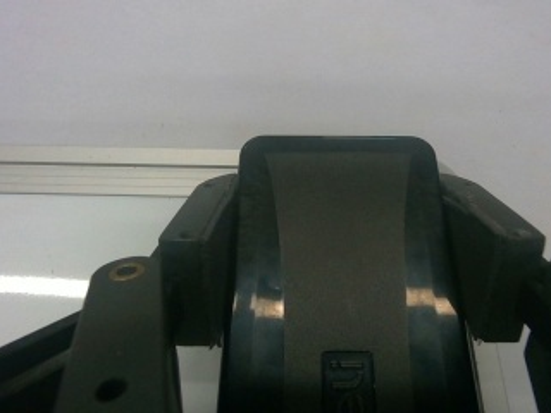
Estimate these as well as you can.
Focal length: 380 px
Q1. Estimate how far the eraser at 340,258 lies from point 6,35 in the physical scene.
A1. about 7.2 inches

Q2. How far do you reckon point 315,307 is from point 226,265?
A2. about 0.8 inches

